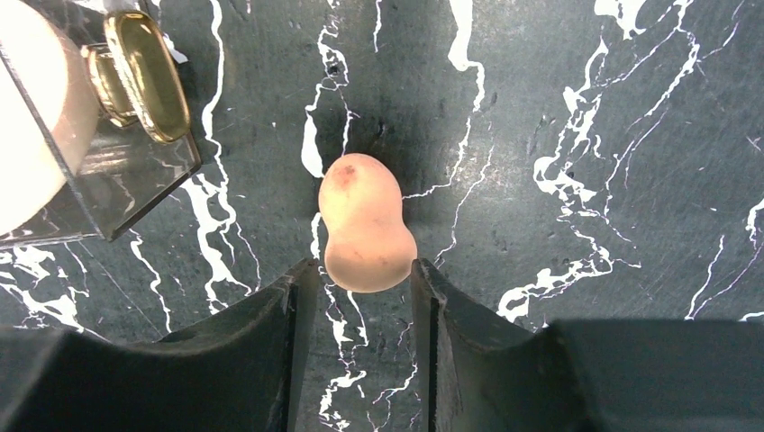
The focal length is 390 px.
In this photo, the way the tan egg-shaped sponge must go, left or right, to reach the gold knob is left.
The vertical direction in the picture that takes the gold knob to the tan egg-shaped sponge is down.
